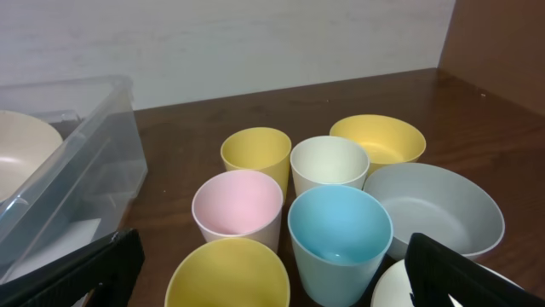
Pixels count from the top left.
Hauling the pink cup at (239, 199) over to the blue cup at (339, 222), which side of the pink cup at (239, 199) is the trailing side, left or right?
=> left
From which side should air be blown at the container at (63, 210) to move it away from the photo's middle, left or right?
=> right
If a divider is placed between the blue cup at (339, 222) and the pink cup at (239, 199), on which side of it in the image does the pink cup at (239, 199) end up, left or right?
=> left
